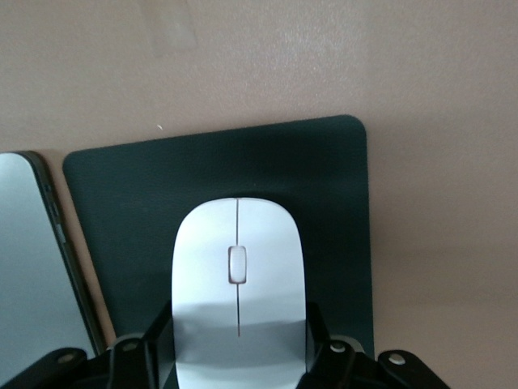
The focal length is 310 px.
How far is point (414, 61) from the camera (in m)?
0.14
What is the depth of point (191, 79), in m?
0.15
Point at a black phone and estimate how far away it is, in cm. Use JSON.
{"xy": [47, 312], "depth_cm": 18.8}
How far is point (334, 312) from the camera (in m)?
0.19
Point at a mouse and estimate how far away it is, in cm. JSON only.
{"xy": [238, 287], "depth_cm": 13.0}
